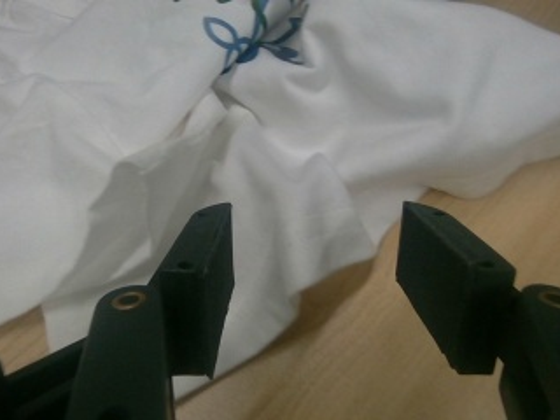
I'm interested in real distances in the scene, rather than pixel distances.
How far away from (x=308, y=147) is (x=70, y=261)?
4.02 inches

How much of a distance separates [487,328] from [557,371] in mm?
15

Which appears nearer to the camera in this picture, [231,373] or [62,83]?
[231,373]

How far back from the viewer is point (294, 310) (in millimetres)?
130

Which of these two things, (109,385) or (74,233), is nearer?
(109,385)

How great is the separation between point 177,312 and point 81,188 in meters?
0.11

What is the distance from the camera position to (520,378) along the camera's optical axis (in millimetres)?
65

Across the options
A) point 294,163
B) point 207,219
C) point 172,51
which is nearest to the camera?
point 207,219

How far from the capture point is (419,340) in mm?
133

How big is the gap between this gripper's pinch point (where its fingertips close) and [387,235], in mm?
48

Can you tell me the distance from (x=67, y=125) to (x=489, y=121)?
6.94 inches

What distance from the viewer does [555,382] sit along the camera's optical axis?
0.05 m

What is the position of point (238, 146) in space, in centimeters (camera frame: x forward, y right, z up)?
(16.1, -1.7, 2.7)

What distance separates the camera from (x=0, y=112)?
0.18m

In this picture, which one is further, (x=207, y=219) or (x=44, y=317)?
(x=44, y=317)

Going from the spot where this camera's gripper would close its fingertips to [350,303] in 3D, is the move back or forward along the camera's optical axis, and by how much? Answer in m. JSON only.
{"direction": "forward", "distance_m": 0.027}

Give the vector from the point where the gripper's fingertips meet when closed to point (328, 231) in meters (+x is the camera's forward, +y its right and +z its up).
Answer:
(0.013, 0.007, -0.001)

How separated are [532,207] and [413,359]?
8.4 cm

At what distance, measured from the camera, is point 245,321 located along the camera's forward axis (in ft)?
0.41

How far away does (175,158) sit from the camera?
153 mm

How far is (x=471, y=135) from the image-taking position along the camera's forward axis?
0.13 meters

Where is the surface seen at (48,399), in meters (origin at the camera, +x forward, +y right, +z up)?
(0.061, -0.038, -0.031)

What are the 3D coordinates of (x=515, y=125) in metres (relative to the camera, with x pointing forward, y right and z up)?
(0.131, 0.081, 0.029)

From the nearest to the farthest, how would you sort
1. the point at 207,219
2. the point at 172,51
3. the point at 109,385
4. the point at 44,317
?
the point at 109,385, the point at 207,219, the point at 44,317, the point at 172,51

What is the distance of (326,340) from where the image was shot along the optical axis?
13.3 centimetres

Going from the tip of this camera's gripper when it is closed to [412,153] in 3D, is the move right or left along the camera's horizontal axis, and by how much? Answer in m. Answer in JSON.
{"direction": "right", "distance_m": 0.040}

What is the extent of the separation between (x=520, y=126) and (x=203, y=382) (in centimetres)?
13.9
